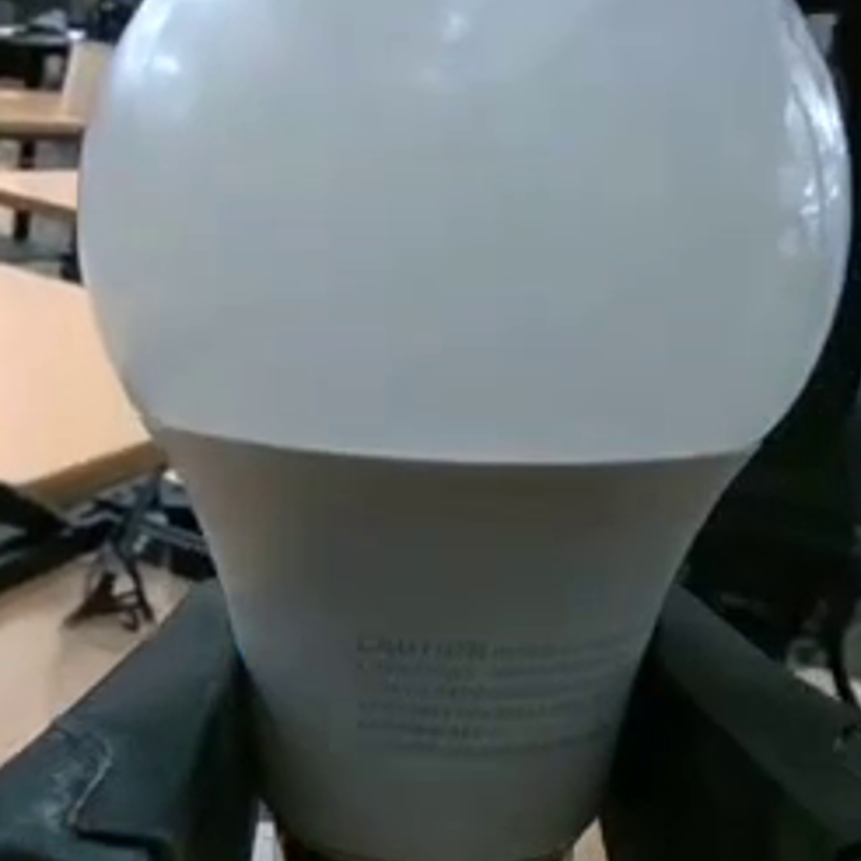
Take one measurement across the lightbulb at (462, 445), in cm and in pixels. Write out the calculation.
True size ≈ 4.6 cm
Opposite edges: (93, 297), (691, 538)
Size in the image = √((691 − 93)² + (538 − 297)²) = 645 px
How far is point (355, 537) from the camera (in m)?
0.076
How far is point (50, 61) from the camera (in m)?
3.710
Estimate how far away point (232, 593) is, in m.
0.086
